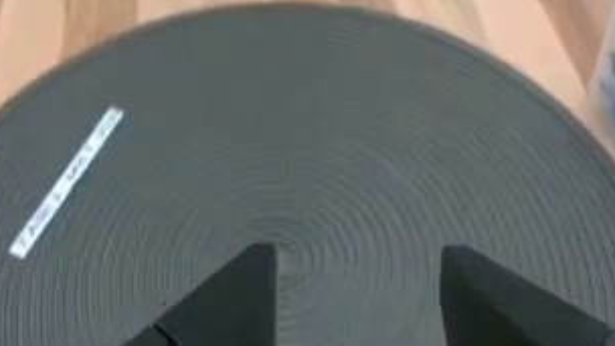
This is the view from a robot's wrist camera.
Query: What's the camera depth reading for the spot at (211, 233)?
Result: 324 mm.
Query: What's the distance from my viewpoint to the spot at (365, 96)?
Result: Roughly 379 mm from the viewpoint.
Query: is the spot at (415, 13) nearer to camera compared to the spot at (381, 308)
(yes/no)
Result: no
Query: Tell me how far into the scene the spot at (520, 197) sits, measured from the camera.
Result: Looks like 339 mm.
Query: depth from camera for the spot at (213, 209)
Result: Looks like 332 mm.
Query: What distance is the spot at (170, 146) from the camera at?
Result: Depth: 356 mm.
